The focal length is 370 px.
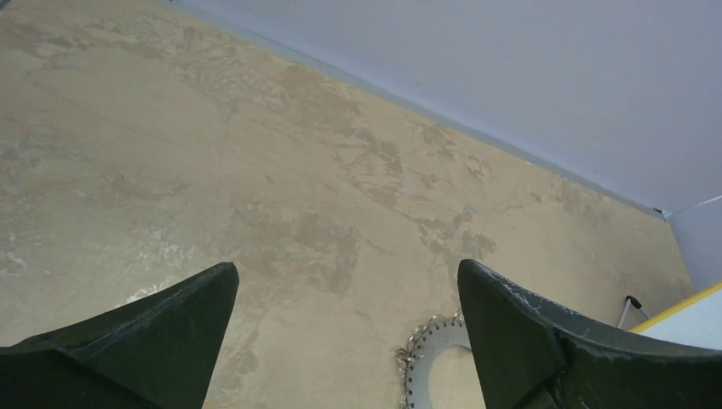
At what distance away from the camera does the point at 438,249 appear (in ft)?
1.507

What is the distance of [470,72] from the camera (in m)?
0.532

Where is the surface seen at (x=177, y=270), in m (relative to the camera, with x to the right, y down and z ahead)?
(-0.166, 0.055, 0.320)

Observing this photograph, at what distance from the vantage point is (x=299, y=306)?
35.4 centimetres

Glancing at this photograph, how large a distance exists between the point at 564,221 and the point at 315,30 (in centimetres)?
49.1

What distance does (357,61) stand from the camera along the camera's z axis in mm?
535

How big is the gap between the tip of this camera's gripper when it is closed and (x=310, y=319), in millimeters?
226

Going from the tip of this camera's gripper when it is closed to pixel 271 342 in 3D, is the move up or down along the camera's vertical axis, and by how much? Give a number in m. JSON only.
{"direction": "down", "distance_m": 0.096}

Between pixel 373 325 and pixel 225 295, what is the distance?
0.268 m

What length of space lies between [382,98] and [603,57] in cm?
30.4

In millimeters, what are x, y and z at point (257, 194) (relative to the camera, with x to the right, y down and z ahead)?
(-114, -14, 384)

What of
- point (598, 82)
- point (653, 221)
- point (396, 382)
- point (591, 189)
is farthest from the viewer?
point (653, 221)

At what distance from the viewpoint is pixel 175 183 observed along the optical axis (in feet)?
1.150

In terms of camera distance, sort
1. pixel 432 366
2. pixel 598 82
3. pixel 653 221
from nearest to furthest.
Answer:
1. pixel 432 366
2. pixel 598 82
3. pixel 653 221

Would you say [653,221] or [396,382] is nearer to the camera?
[396,382]

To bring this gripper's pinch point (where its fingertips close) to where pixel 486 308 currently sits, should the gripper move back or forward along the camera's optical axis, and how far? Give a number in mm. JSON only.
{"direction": "back", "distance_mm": 33}

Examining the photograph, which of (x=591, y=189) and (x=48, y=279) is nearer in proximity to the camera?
(x=48, y=279)

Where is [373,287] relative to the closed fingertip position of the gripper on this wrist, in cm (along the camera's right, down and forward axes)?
(1.5, 6.1, 24.9)

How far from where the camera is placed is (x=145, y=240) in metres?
0.318

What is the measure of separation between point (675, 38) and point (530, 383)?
1.869 feet

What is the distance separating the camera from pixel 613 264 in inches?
24.09

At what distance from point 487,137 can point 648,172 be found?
344mm

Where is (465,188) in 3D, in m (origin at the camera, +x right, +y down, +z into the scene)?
(0.143, -0.028, 0.528)

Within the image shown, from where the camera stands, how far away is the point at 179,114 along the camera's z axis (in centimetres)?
38.3

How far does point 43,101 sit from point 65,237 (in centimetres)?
13.5

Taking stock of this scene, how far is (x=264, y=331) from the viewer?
0.331 metres

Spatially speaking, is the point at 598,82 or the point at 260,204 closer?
the point at 260,204
